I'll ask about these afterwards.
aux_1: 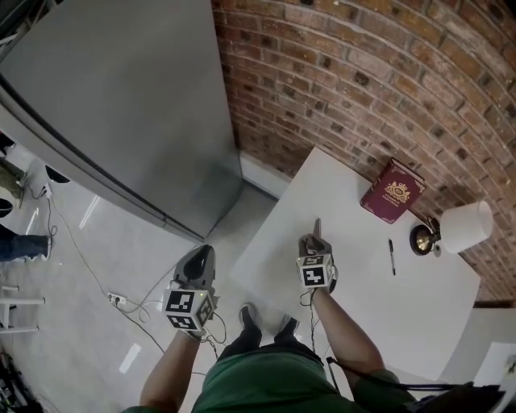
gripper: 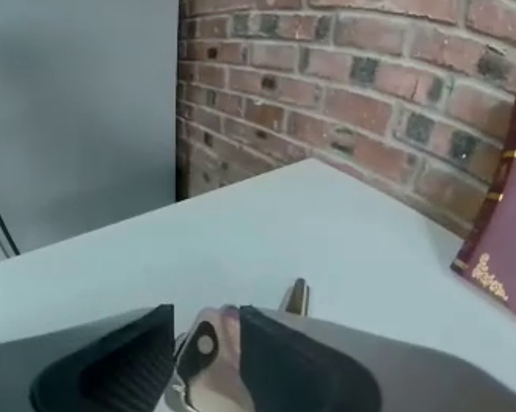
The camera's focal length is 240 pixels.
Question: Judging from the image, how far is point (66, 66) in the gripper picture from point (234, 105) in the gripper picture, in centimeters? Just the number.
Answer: 37.4

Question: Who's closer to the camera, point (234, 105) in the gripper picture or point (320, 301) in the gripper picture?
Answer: point (320, 301) in the gripper picture

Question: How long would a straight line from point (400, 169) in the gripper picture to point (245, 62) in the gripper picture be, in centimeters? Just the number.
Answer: 36.6

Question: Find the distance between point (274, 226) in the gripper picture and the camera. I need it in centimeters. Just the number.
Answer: 25.6

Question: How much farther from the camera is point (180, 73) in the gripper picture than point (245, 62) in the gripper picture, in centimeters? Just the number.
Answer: 14.9

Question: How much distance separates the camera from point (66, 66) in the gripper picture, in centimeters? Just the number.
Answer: 31.5

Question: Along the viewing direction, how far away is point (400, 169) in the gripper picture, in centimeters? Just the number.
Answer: 34.7

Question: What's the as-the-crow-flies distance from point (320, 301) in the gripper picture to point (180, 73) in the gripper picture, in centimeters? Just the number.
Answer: 68.4

